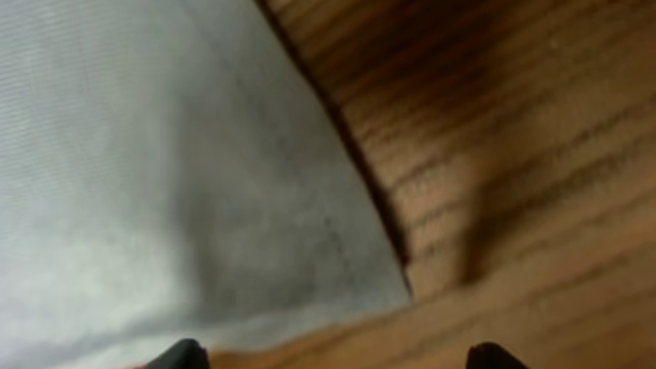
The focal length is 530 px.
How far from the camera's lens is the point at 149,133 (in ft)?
0.310

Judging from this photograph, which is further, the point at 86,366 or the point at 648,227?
the point at 86,366

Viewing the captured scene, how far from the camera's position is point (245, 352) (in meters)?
0.125

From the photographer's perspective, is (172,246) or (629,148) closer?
(629,148)

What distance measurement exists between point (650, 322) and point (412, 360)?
0.165 feet

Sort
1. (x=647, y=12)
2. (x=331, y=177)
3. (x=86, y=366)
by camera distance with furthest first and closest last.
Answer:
1. (x=86, y=366)
2. (x=331, y=177)
3. (x=647, y=12)

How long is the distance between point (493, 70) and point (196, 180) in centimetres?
5.6

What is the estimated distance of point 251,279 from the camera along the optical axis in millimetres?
111

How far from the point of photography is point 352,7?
79 millimetres

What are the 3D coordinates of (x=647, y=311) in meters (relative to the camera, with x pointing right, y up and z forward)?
(0.065, -0.026, 0.105)

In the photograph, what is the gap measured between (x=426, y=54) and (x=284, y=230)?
0.143 feet

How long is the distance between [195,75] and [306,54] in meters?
0.019

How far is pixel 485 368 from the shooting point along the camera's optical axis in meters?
0.084

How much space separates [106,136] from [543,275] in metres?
0.087

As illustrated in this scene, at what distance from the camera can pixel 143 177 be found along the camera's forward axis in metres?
0.100

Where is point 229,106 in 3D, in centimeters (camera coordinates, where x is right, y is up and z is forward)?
(-1.7, 1.3, 9.0)

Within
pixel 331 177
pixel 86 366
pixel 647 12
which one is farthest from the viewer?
pixel 86 366

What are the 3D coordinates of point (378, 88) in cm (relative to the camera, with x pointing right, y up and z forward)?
(0.8, 1.6, 8.6)

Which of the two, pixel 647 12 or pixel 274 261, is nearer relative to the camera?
pixel 647 12

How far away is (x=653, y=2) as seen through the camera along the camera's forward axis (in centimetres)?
7.4

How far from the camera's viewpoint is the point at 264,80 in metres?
0.087

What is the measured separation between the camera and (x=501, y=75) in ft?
0.270
